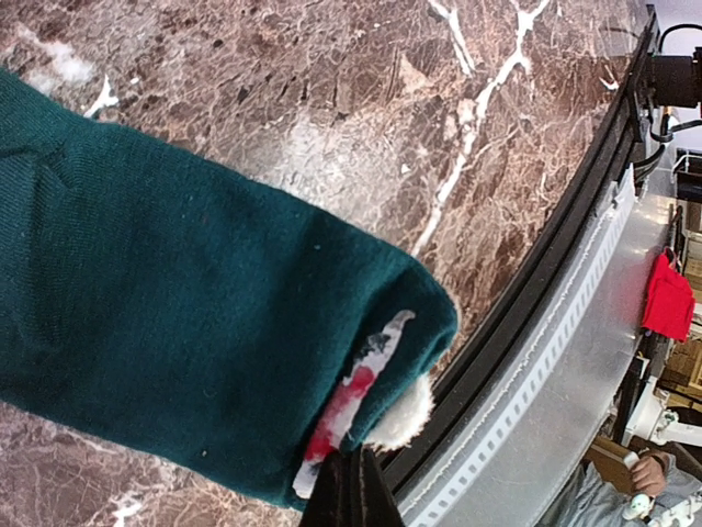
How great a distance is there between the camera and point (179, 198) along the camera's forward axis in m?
0.087

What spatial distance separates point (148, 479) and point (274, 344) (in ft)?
0.257

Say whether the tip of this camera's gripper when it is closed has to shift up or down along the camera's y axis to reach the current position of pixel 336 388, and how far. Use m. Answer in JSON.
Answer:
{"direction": "up", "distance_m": 0.022}

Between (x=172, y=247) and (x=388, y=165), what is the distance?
0.082 m

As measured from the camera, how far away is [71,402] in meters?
0.080

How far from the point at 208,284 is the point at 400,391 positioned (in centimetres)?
5.4

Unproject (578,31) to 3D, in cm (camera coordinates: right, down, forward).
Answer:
(17.4, -17.1, 20.2)

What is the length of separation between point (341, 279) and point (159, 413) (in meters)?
0.064

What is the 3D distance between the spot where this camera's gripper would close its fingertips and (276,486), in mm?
23

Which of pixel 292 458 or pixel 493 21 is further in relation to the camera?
pixel 493 21

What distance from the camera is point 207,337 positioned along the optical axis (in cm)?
9.3

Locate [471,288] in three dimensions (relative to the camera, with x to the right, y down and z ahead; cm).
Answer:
(6.4, 1.1, 17.9)

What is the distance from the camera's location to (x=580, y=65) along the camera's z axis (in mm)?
208

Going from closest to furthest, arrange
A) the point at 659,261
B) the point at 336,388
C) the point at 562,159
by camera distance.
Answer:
the point at 336,388 < the point at 562,159 < the point at 659,261

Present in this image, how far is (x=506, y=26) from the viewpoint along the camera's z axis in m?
0.156

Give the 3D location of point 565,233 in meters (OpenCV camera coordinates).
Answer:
(0.156, -0.022, 0.231)

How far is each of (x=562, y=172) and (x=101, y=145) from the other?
0.246 meters

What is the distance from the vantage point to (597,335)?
12.92 inches

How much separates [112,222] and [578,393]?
436mm

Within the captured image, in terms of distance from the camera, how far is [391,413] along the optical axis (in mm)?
86

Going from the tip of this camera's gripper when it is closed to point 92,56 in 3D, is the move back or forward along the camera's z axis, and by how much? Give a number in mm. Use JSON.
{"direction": "back", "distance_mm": 17}

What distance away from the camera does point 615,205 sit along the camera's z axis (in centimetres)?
27.6

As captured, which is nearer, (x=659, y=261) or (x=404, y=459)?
(x=404, y=459)

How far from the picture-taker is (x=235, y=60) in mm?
95

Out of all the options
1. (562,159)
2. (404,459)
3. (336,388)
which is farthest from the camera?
(562,159)

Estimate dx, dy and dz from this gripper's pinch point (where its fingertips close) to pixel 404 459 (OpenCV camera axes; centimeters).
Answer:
(3.1, 5.3, 9.4)

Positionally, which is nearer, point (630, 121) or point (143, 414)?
point (143, 414)
